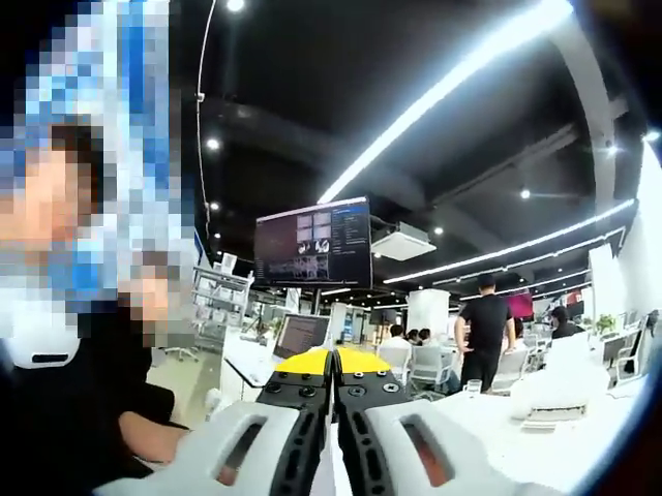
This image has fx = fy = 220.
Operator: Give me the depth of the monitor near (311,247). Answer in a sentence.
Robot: The monitor near (311,247) lies at roughly 90.0 cm from the camera.
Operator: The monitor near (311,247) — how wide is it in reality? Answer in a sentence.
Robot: The real width of the monitor near (311,247) is roughly 33.5 cm.
